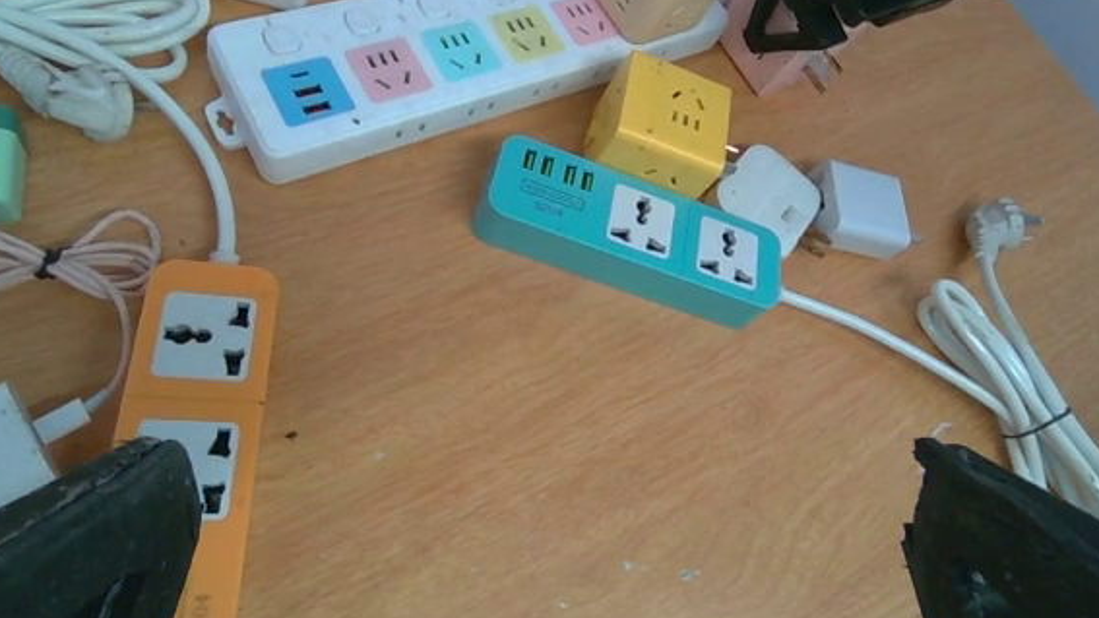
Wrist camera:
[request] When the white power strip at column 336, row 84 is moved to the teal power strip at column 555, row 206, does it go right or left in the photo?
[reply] Right.
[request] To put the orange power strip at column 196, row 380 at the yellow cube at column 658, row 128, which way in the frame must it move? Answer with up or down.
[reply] Up.
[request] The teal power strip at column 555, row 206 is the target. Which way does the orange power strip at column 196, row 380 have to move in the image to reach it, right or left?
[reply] Right.
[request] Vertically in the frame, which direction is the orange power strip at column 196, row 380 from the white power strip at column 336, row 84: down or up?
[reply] Down.
